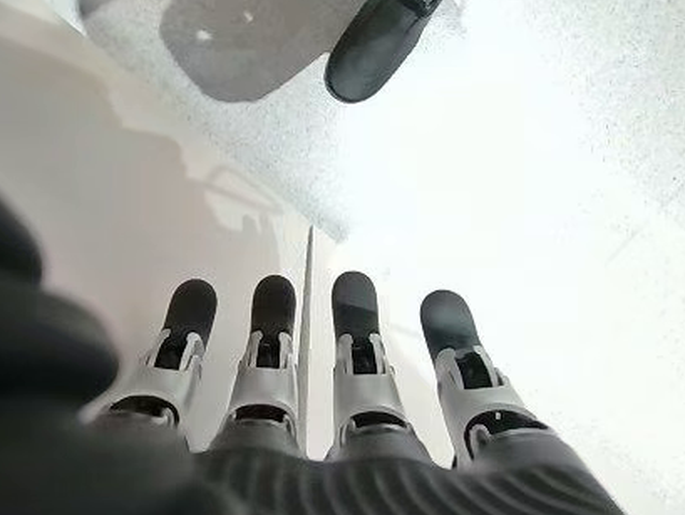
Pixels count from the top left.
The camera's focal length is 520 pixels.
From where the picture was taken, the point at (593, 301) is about 0.650 metres away.
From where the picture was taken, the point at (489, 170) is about 0.609 metres away.
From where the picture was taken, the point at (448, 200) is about 0.607 metres away.
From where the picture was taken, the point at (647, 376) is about 0.673 metres away.
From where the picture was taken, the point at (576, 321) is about 0.650 metres away.
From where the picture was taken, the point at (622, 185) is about 0.632 metres away.
